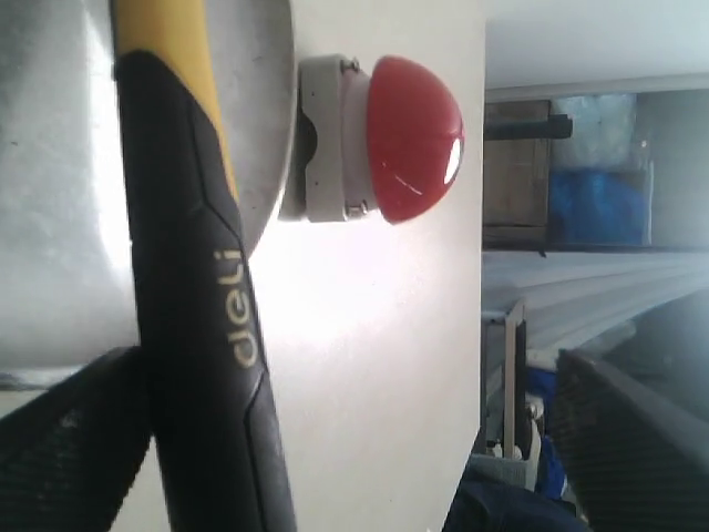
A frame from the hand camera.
Input: How far is point 203,423 from where the picture was taken? A rough figure will do.
Output: 9cm
Input: I want to know how far point 626,169 is from the camera. A rough figure will do.
Output: 354cm
Input: Point 26,216 or point 365,407, which one's closer?
Output: Point 26,216
Input: Tell me: point 624,228 or point 24,47, which is nearer the camera?
Output: Point 24,47
Input: Please estimate how far point 26,216 lies from point 666,426. A rough figure will do.
Output: 14cm
Input: what's the real distance point 24,47 to point 365,407
A rough figure will do.
Output: 31cm
Input: Give the depth of point 666,426 relative to the camera. A rough figure will do.
Output: 8cm
